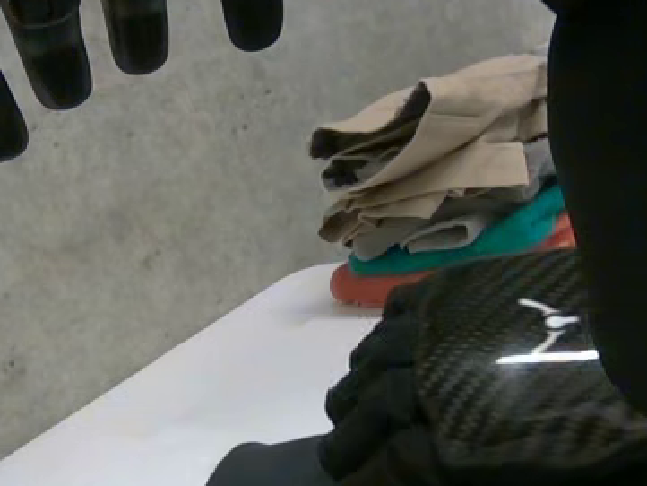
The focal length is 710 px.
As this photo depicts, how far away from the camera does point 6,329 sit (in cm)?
67.0

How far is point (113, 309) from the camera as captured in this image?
769 millimetres

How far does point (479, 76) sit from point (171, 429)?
1.252ft

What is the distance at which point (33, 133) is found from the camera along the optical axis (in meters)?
0.720

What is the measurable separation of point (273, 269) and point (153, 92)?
28.4 centimetres

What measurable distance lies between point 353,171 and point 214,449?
0.270 m

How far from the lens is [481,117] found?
0.571 metres

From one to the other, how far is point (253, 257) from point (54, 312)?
307 mm

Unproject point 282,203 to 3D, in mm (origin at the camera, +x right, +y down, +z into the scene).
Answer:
(-60, -54, 1005)

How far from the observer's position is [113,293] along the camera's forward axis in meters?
0.771

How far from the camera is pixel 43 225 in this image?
0.716 meters

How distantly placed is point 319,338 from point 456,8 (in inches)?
39.03

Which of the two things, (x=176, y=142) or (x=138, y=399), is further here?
(x=176, y=142)

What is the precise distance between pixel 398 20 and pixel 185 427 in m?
0.936

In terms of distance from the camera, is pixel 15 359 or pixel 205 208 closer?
pixel 15 359

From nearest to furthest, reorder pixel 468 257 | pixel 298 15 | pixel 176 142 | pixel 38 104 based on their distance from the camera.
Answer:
pixel 468 257 → pixel 38 104 → pixel 176 142 → pixel 298 15

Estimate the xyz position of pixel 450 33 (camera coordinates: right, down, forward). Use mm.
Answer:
(243, -403, 1435)

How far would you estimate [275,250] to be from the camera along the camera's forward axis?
0.984 meters

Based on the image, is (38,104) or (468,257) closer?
(468,257)

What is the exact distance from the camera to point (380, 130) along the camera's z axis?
59.7cm

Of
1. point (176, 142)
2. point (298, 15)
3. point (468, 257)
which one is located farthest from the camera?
point (298, 15)

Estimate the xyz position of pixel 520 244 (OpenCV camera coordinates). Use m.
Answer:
(0.160, 0.003, 0.590)

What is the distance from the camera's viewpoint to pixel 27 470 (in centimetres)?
59.0
